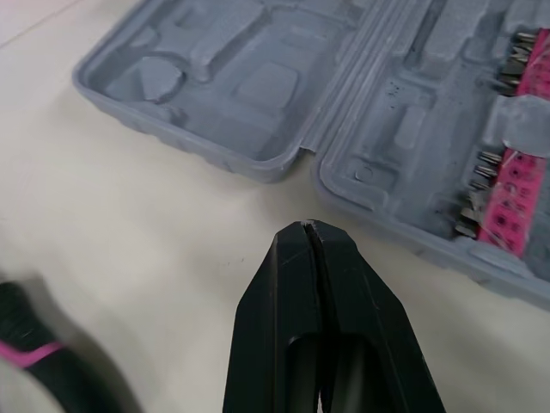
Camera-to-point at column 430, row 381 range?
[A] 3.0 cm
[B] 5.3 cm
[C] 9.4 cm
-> [B] 5.3 cm
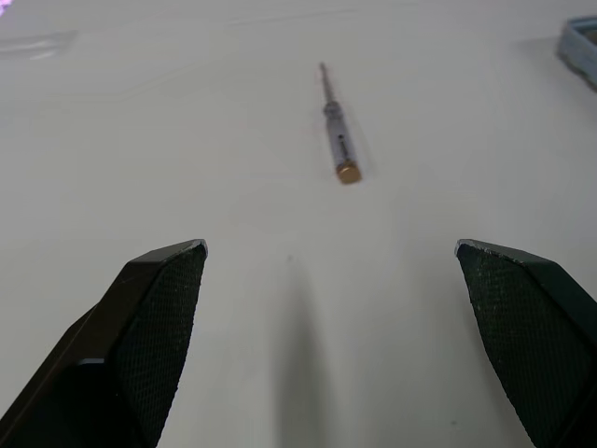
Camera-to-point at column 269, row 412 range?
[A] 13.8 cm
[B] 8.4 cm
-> [A] 13.8 cm
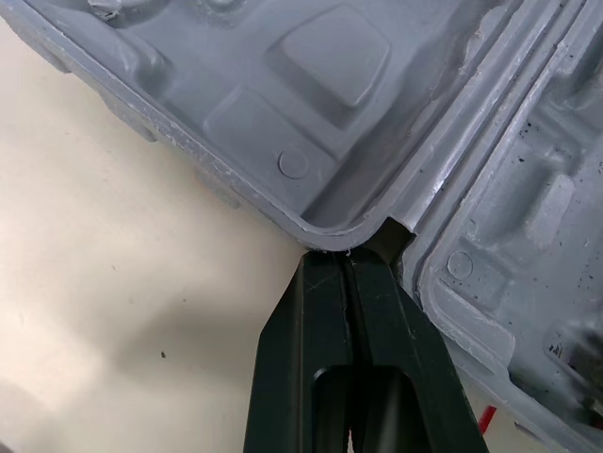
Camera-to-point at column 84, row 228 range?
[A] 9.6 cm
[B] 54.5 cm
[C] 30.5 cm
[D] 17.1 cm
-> [A] 9.6 cm
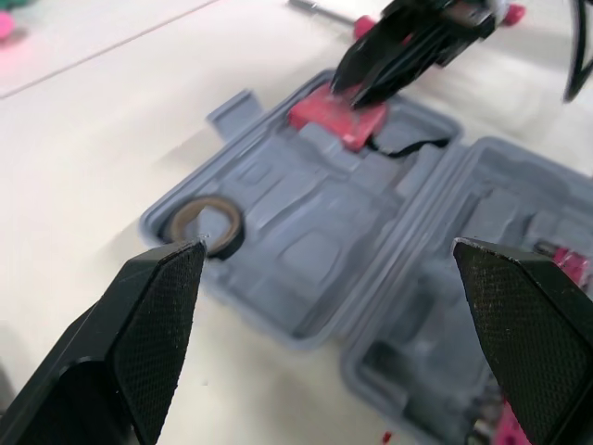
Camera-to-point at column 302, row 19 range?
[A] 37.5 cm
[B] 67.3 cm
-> [A] 37.5 cm
